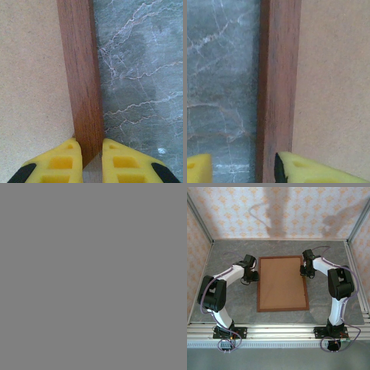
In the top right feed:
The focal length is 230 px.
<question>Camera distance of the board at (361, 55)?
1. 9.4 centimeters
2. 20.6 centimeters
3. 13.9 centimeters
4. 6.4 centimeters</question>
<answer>3.</answer>
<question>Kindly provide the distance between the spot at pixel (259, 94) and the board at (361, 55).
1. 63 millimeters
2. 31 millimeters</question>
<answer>1.</answer>
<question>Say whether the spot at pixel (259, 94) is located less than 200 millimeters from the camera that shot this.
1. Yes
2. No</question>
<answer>1.</answer>
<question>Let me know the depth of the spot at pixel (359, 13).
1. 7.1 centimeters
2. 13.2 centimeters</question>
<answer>2.</answer>
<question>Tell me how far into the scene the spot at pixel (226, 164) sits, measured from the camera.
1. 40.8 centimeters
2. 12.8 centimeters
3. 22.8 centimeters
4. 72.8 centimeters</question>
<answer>2.</answer>
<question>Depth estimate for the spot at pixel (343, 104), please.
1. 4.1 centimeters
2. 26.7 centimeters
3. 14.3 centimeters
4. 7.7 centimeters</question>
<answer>3.</answer>
